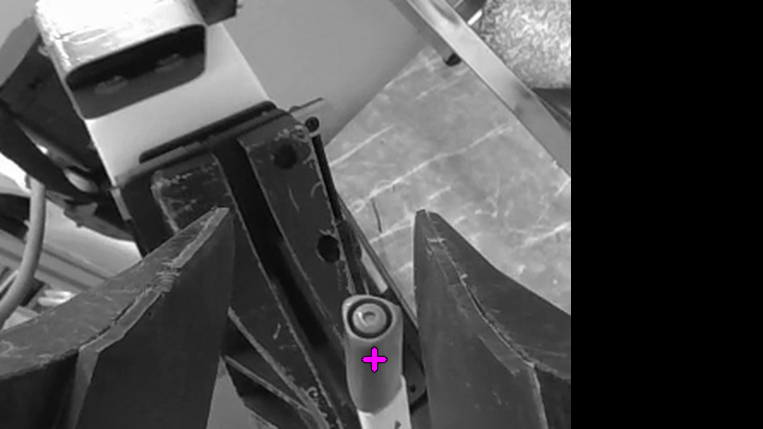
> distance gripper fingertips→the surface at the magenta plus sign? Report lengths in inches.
1.2
